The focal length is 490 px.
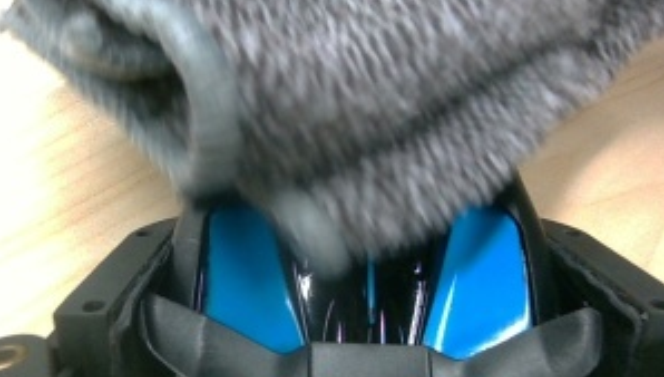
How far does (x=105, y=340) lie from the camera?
0.193 ft

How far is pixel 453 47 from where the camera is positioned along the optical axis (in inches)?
3.17

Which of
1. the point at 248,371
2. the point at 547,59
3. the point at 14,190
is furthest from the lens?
the point at 14,190

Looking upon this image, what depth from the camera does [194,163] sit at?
2.78 inches

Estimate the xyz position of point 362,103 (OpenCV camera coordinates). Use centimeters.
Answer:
(0.4, -1.3, 7.4)

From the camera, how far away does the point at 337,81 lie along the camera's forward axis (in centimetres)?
7.5

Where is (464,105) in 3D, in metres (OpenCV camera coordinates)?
(0.020, -0.013, 0.077)

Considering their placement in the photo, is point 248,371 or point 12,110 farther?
point 12,110

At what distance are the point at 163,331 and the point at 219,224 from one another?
0.020 m

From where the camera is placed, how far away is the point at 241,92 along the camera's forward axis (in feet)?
0.237

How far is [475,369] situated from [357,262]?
0.022 metres

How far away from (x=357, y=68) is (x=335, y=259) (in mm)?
29

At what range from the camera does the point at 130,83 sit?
0.082m

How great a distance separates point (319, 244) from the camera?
70mm

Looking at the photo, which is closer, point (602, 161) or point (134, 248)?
point (134, 248)

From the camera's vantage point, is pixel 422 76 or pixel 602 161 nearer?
pixel 422 76

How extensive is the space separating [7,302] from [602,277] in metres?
0.116

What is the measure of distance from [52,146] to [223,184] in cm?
8.0

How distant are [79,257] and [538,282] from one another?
0.097m

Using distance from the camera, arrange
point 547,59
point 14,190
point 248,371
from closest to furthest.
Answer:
point 248,371
point 547,59
point 14,190

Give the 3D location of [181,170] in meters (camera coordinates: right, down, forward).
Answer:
(-0.023, -0.003, 0.074)

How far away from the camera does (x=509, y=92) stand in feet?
0.264

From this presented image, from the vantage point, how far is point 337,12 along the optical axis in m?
0.076
